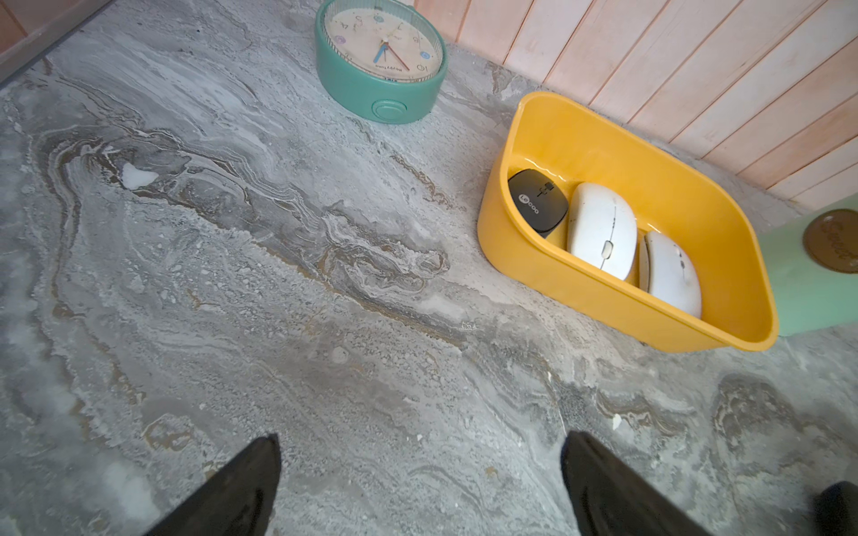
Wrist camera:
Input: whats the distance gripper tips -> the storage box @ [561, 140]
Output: 0.288 m
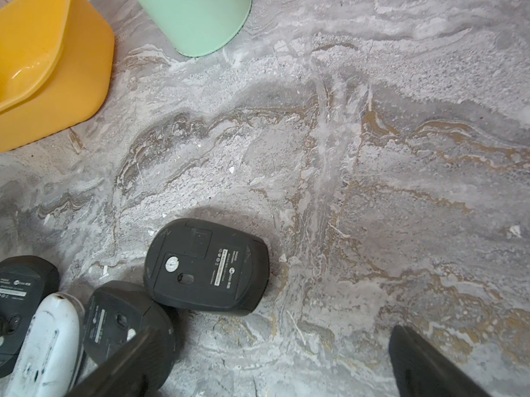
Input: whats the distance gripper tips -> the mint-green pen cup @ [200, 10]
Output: 0.270 m
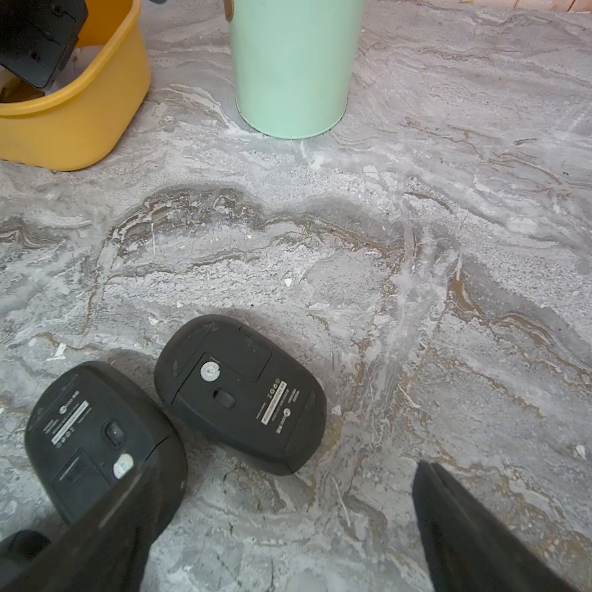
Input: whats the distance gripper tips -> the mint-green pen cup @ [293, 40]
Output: 0.260 m
